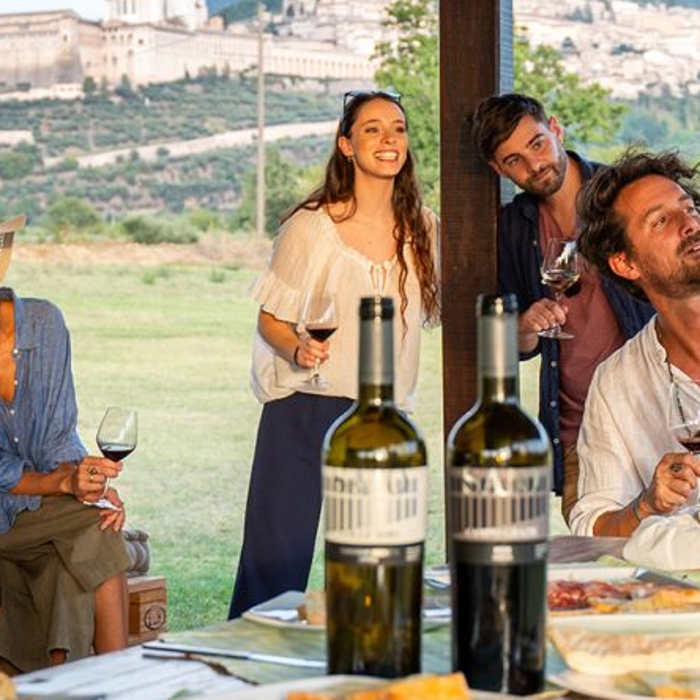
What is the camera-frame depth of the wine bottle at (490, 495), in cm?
158.6
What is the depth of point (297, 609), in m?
1.985
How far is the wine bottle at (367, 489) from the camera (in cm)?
159.4
